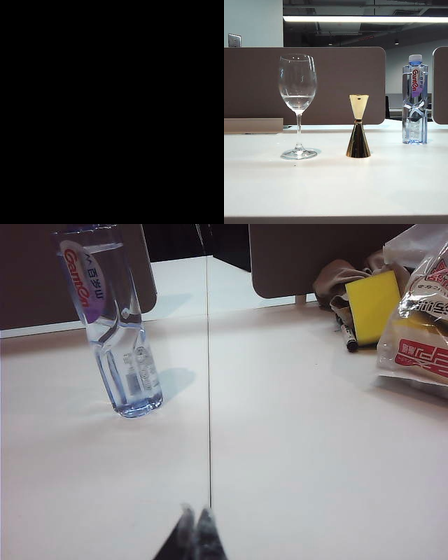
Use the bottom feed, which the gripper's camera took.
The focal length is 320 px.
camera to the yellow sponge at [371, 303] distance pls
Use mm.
Roughly 462 mm
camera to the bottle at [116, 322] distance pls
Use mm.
Roughly 322 mm
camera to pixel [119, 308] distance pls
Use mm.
Roughly 318 mm
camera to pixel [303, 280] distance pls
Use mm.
Roughly 635 mm
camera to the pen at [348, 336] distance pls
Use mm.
Roughly 483 mm
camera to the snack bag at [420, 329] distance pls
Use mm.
Roughly 344 mm
